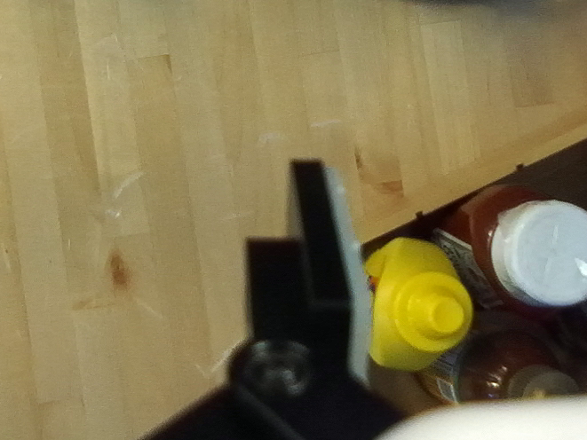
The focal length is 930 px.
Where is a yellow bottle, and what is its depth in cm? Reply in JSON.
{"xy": [420, 311], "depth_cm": 45.8}
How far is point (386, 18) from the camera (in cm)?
62.0
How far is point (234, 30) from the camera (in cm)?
61.1
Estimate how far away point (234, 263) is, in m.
0.602
